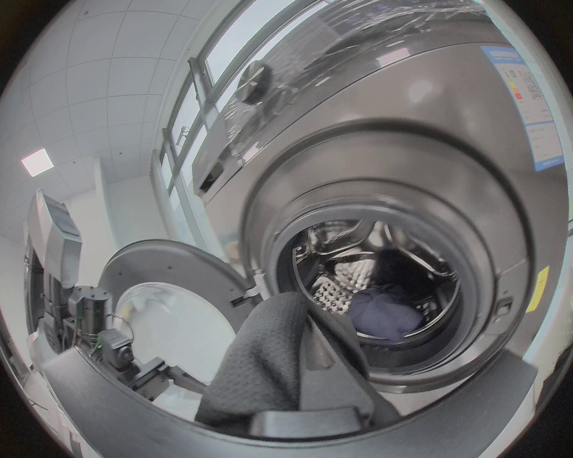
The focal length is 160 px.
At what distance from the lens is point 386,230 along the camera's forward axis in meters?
0.377

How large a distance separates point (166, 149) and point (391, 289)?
353.2 centimetres

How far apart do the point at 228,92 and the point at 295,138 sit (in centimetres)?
169.8

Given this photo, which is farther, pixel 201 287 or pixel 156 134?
pixel 156 134

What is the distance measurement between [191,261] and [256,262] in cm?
12.4

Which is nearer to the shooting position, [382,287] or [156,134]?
[382,287]

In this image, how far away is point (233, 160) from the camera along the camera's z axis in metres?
0.217

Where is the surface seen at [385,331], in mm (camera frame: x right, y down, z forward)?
(209, 220, 257)

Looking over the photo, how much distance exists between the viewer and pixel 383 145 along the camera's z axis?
10.8 centimetres

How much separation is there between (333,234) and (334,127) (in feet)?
1.326

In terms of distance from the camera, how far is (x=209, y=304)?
26.6cm

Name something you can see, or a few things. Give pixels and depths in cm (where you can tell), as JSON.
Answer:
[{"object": "cloth", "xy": [263, 364]}, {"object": "drum", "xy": [383, 313], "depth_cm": 28.7}]

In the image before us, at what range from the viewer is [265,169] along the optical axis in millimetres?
191

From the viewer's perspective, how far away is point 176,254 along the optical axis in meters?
0.252

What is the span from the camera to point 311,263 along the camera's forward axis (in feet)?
1.721

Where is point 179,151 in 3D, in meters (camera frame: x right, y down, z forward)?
(-1.752, -1.257, 2.054)

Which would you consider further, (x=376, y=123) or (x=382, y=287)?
(x=382, y=287)

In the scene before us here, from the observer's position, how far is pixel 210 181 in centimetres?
28.6
